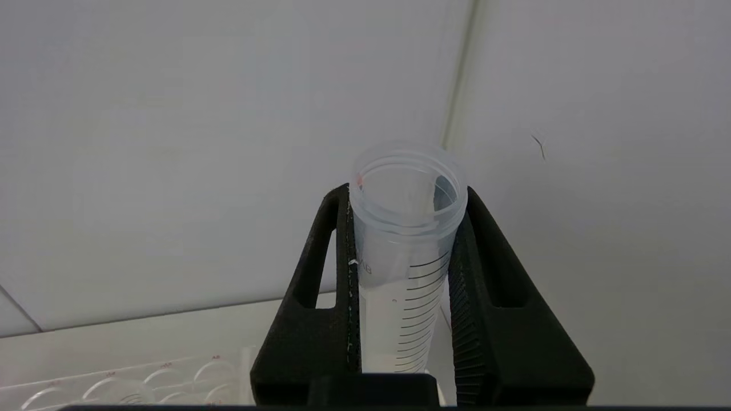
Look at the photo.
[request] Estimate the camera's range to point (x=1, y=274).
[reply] 32.0 cm
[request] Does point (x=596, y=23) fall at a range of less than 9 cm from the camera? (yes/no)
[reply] no
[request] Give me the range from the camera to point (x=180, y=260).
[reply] 35.6 cm
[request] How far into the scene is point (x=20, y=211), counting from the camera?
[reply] 28.7 cm
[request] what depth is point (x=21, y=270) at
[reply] 32.1 cm
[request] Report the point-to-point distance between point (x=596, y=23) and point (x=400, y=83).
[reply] 14.3 cm
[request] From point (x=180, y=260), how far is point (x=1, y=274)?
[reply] 14.1 cm
